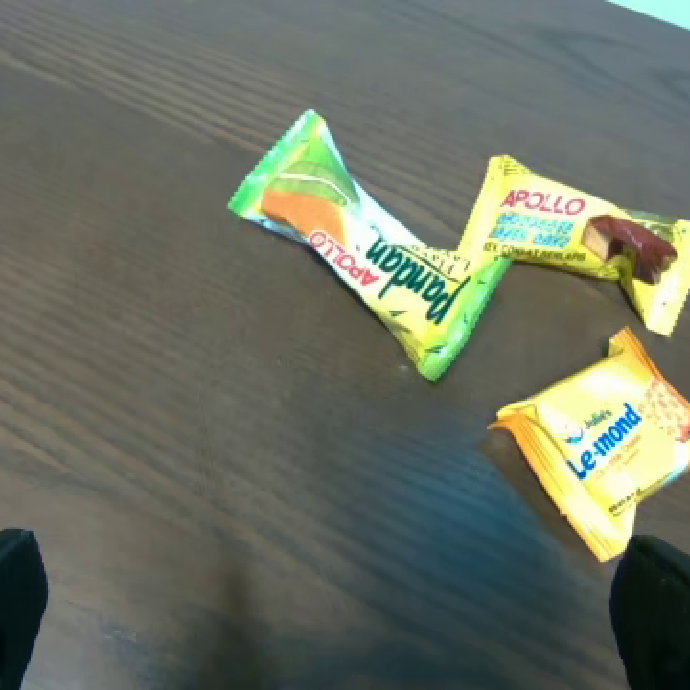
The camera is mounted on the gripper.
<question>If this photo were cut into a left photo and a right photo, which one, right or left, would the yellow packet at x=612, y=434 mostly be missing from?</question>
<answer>left</answer>
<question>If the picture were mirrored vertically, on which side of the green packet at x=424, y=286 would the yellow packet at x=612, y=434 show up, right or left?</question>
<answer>right</answer>
